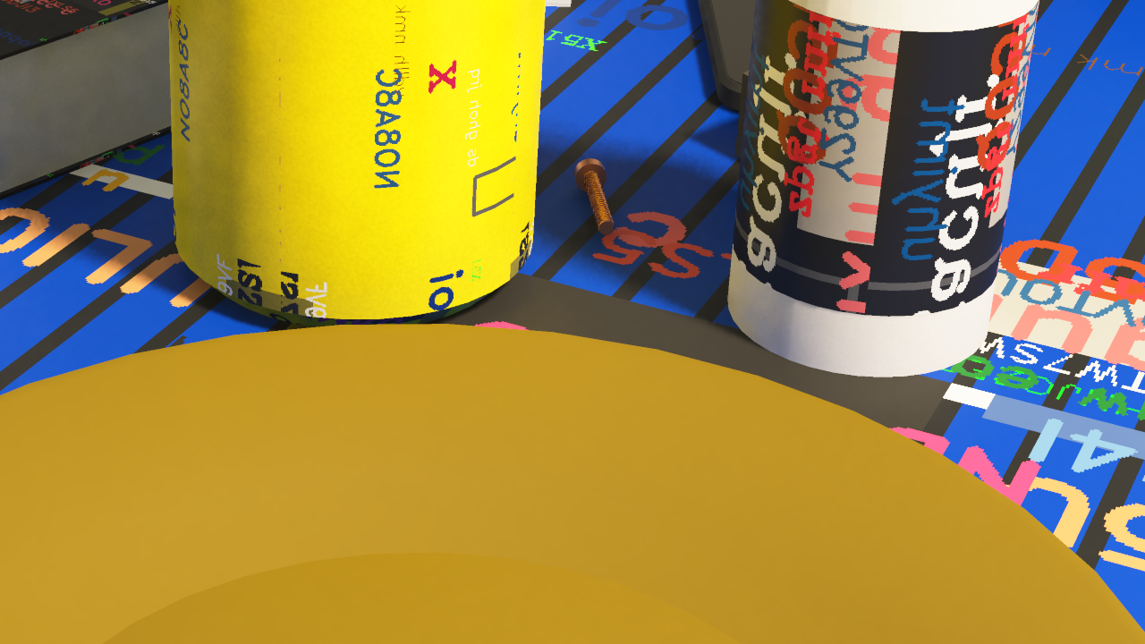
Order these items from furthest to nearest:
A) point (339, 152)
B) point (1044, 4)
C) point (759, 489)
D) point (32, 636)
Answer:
point (1044, 4) > point (339, 152) > point (759, 489) > point (32, 636)

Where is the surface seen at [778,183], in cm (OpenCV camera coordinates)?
(4.3, -2.9, 52.8)

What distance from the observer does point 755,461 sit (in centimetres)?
47.5

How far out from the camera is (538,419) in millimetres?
486

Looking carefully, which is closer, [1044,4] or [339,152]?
[339,152]

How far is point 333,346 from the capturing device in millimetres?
493

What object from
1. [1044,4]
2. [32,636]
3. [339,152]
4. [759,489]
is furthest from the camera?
[1044,4]

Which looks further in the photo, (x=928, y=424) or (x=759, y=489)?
(x=928, y=424)

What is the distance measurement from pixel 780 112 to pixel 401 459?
11.2 cm

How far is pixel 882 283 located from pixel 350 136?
115 mm

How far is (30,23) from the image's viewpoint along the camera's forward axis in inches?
23.25

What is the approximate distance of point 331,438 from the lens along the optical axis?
480 millimetres

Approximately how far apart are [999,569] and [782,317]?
112mm

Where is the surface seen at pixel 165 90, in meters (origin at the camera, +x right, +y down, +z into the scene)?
(-0.101, -0.057, 0.621)

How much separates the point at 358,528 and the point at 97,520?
0.05 meters

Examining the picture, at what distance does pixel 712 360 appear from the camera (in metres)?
0.54

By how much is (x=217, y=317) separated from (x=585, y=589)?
129 millimetres

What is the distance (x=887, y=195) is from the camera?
20.38 inches

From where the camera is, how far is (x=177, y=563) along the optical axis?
0.45 m

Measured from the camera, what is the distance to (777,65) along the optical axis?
0.52m

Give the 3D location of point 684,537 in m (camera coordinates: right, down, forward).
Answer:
(0.021, 0.040, 0.466)

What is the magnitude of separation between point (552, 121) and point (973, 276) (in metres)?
0.15
